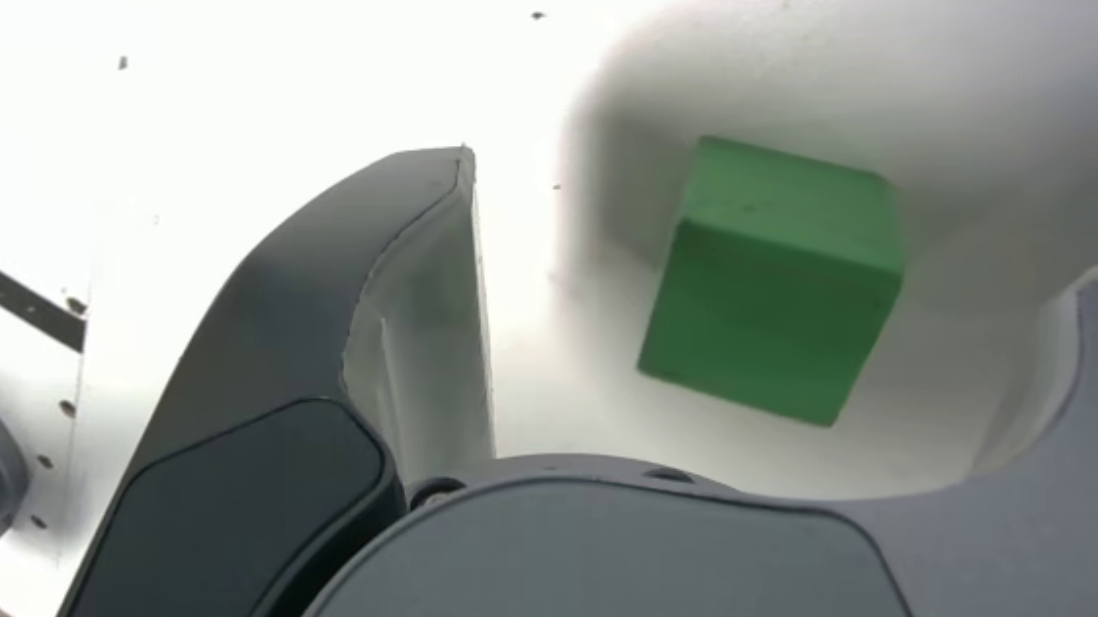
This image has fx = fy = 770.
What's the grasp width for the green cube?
About 3.9 cm, judging by the image.

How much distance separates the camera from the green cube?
Maybe 13.7 cm.

